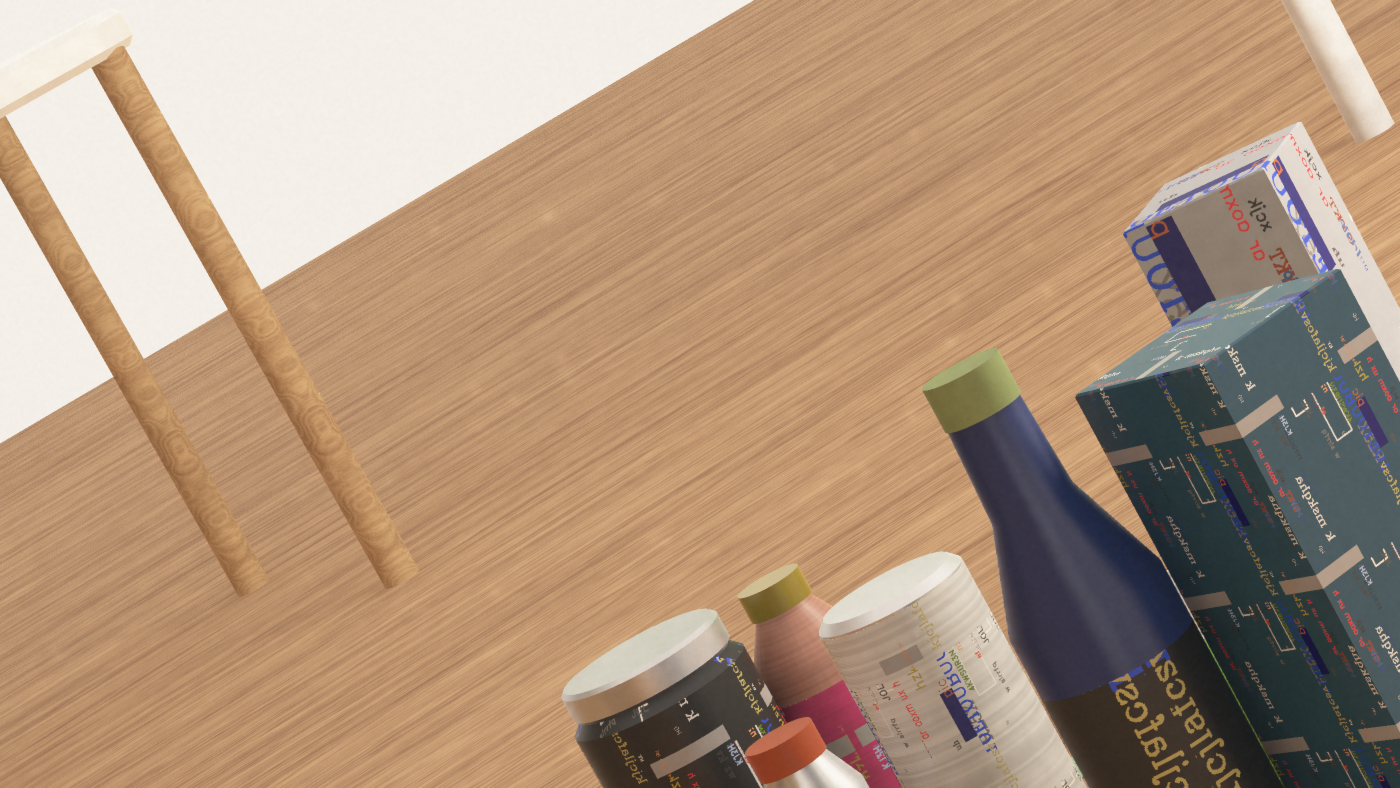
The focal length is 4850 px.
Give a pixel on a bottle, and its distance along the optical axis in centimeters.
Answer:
[1092, 607], 166.4 centimeters

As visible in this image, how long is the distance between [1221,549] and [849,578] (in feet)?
3.33

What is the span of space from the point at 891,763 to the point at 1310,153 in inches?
12.22

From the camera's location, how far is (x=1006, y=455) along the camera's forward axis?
5.479 feet

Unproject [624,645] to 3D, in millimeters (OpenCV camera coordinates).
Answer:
(-33, 109, 2108)

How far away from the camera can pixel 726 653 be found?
6.778 feet

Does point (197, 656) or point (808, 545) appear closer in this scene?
point (808, 545)

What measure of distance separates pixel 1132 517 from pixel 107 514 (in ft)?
8.47

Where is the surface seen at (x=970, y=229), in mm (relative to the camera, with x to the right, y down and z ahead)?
(205, -125, 3675)

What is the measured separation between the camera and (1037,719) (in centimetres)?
196.4

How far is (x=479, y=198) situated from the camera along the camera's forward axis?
239.86 inches

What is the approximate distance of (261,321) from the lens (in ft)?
11.36

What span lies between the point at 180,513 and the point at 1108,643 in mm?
2991

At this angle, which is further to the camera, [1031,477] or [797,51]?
[797,51]

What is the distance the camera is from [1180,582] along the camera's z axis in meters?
1.70

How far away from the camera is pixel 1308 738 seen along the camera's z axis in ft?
5.54

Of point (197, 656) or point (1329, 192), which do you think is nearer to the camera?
point (1329, 192)

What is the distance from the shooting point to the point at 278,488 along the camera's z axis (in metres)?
4.38
